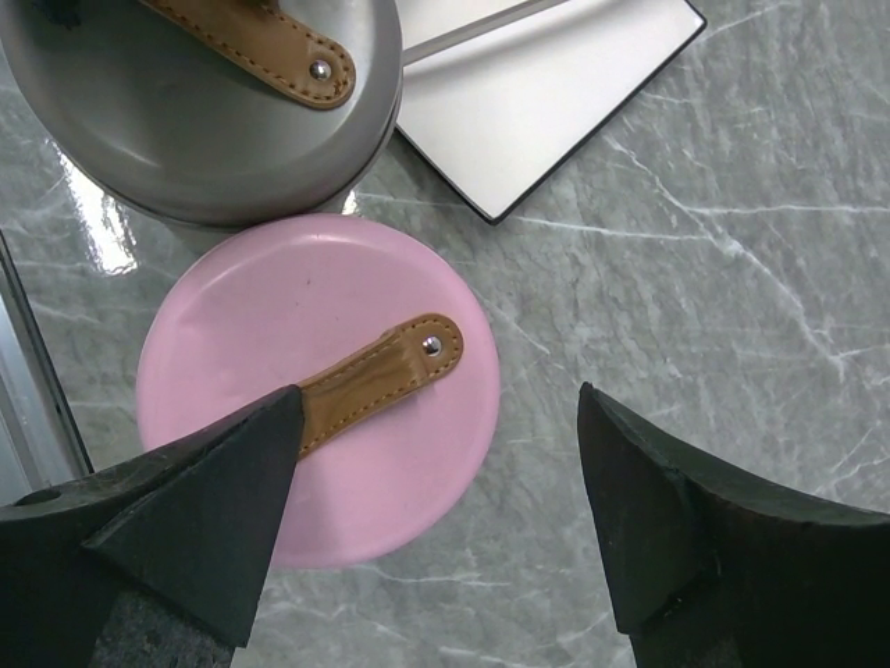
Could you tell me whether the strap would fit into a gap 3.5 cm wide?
yes
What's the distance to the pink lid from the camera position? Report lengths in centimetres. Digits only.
15.2
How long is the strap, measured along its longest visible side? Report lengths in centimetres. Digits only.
5.1
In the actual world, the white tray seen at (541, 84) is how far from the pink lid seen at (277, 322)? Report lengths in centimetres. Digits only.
26.3
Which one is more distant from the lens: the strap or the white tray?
white tray
